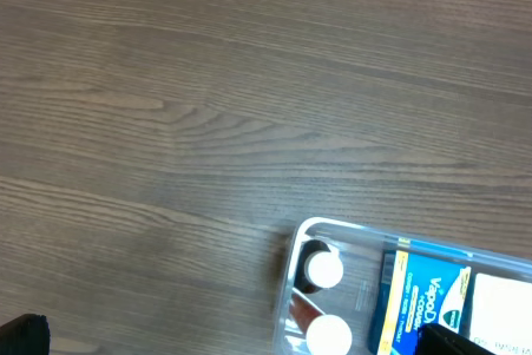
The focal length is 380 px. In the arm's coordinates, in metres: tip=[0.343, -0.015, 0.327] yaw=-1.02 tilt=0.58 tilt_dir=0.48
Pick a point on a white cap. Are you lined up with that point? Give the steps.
White cap: pixel (329, 334)
Where the gripper would land: (215, 268)
Gap right in the picture ≈ 0.084 m
Gap up in the picture ≈ -0.041 m
Picture right, in the arm's axes = (cos(yaw), sin(yaw)) = (cos(-1.02), sin(-1.02)) = (0.523, -0.852)
Picture up, in the arm's axes = (-sin(yaw), cos(yaw)) = (0.852, 0.523)
Move = gap right * picture right + gap up * picture up = 0.084 * (0.523, -0.852) + (-0.041) * (0.852, 0.523) = (0.009, -0.093) m
Goal = tip + move = (0.343, -0.015) + (0.009, -0.093) = (0.352, -0.108) m
Length of the move = sqrt(0.009^2 + (-0.093)^2) = 0.093 m
Lined up (within 0.02 m)? 0.093 >= 0.02, so no
